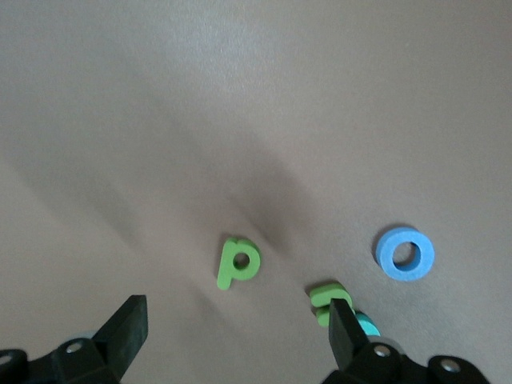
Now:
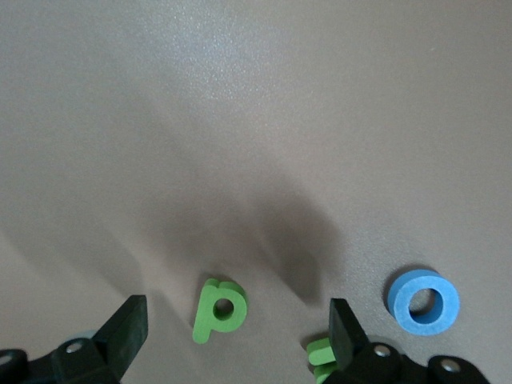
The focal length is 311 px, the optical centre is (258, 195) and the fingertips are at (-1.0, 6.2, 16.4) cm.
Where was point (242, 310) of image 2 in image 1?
[256, 261]
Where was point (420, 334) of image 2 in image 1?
[402, 279]
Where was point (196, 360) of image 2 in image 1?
[220, 304]
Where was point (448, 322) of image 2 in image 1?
[425, 269]
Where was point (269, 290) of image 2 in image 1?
[278, 246]
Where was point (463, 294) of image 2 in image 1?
[438, 246]
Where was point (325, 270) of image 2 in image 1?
[323, 230]
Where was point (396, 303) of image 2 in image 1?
[382, 254]
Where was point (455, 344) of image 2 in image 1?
[433, 289]
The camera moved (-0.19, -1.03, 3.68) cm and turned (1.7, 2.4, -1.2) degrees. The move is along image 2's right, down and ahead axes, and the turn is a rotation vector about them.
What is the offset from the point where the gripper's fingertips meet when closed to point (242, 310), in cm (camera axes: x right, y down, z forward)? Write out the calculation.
In image 1: (256, 261)
Lens distortion: small
With the camera's turn undone = (256, 261) rotated by (-1.7, -2.4, 1.2) degrees = (241, 271)
Shift in y = 271 − 310 = -39 px
Pixels from centre = 271 − 195 = 76 px
Depth = (focal length × move down − pixels from centre × move ahead) ÷ shift = (311 × (-1.03) − 76 × 3.68) ÷ (-39) = (-320.33 − 279.68) ÷ (-39) = -600.01 ÷ (-39) = 15.4 cm
Right of the camera = (x − centre x) × depth ÷ focal length = (242 − 258) × 15.4 ÷ 311 = -0.8 cm
Down from the camera = (y − centre y) × depth ÷ focal length = (310 − 195) × 15.4 ÷ 311 = 5.7 cm
From the fingertips = (right, down, depth) − fingertips = (-0.8, 5.7, 15.4) − (-1.0, 6.2, 16.4) = (0.2, -0.5, -1.0) cm
Between the fingers? yes
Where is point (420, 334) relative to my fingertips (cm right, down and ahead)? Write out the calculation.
In image 1: (402, 279)
Lens distortion: small
With the camera's turn undone = (402, 279) rotated by (-1.7, -2.4, 1.2) degrees = (386, 290)
Shift in y = 290 − 334 = -44 px
Pixels from centre = 290 − 195 = 95 px
Depth = (focal length × move down − pixels from centre × move ahead) ÷ shift = (311 × (-1.03) − 95 × 3.68) ÷ (-44) = (-320.33 − 349.6) ÷ (-44) = -669.93 ÷ (-44) = 15.2 cm
Right of the camera = (x − centre x) × depth ÷ focal length = (420 − 258) × 15.2 ÷ 311 = 7.9 cm
Down from the camera = (y − centre y) × depth ÷ focal length = (334 − 195) × 15.2 ÷ 311 = 6.8 cm
From the fingertips = (right, down, depth) − fingertips = (7.9, 6.8, 15.2) − (-1.0, 6.2, 16.4) = (8.9, 0.6, -1.2) cm
Between the fingers? no
